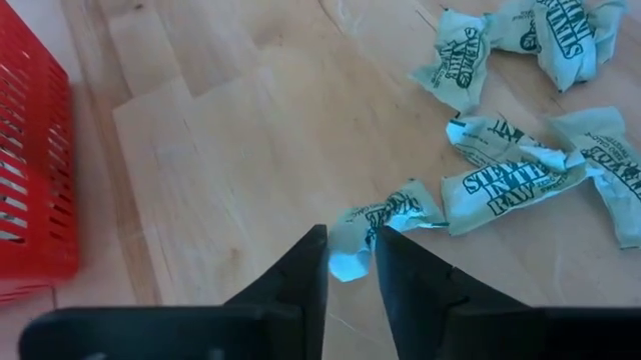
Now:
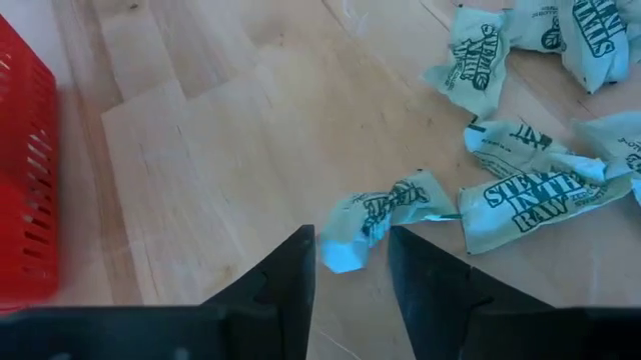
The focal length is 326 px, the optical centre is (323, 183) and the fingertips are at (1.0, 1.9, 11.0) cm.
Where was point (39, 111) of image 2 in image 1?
[56, 107]
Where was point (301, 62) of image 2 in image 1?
[300, 62]
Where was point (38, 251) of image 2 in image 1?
[61, 234]
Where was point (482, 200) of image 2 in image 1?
[461, 187]
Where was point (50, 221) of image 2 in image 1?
[70, 208]
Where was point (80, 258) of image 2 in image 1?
[98, 241]
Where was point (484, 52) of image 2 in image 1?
[467, 53]
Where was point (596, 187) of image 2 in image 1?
[558, 175]
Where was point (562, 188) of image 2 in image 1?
[529, 176]
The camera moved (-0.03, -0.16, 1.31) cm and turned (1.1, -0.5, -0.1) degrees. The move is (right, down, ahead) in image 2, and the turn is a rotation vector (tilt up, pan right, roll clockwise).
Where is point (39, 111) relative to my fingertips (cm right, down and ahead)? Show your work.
Match in image 1: (56, 107)
Lens distortion: small
With the camera's turn undone = (56, 107) rotated by (-1.1, 0.5, 0.1) degrees = (62, 114)
Disparity in x = 62 - 39 = 23 px
Pixels from centre = 62 - 323 = -261 px
Depth = (focal length · move right - pixels from centre · move ahead) / disparity = (326 · (-0.03) - (-261) · 1.31) / 23 = (-9.78 - (-341.91)) / 23 = 332.13 / 23 = 14.4 cm
Right of the camera ≈ -12.7 cm
Down from the camera ≈ -3.2 cm
Offset = (right, down, depth) - fingertips = (-12.7, -3.2, 14.4) - (1.0, 1.9, 11.0) = (-13.7, -5.1, 3.4) cm
Between the fingers? no
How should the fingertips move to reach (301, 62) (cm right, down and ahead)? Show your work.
Match in image 1: (300, 62)
Lens distortion: small
With the camera's turn undone = (300, 62) rotated by (-1.1, 0.5, 0.1) degrees = (303, 69)
Disparity in y = 69 - 62 = 7 px, too small to triangulate
Depth by eye ≈ 16.0 cm
Right of the camera = (x - centre x) · depth / focal length = (301 - 323) · 16.0 / 326 = -1.1 cm
Down from the camera = (y - centre y) · depth / focal length = (62 - 183) · 16.0 / 326 = -5.9 cm
Offset = (right, down, depth) - fingertips = (-1.1, -5.9, 16.0) - (1.0, 1.9, 11.0) = (-2.1, -7.8, 5.0) cm
Between the fingers? no
